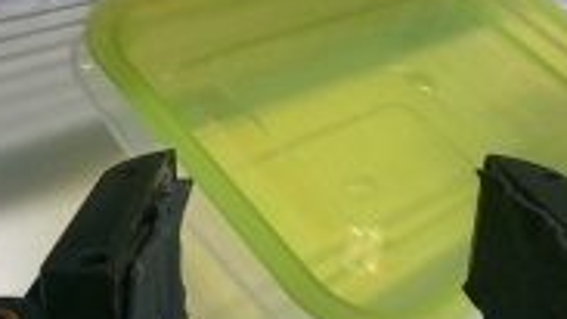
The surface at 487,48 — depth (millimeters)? 225 millimeters or so.
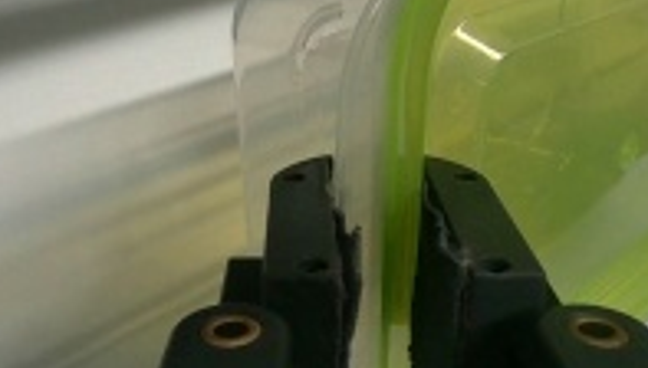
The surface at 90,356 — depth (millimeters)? 154 millimeters or so.
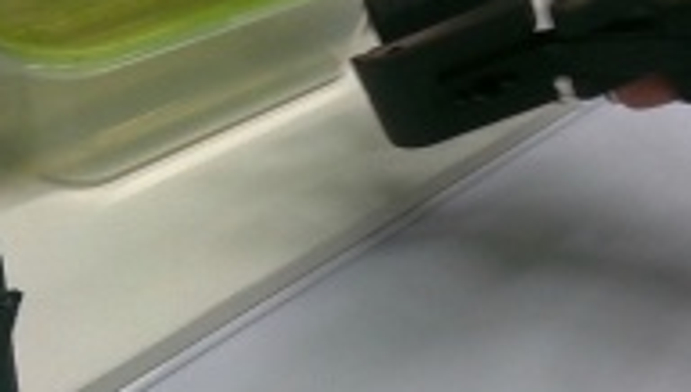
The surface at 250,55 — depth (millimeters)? 238 millimeters or so.
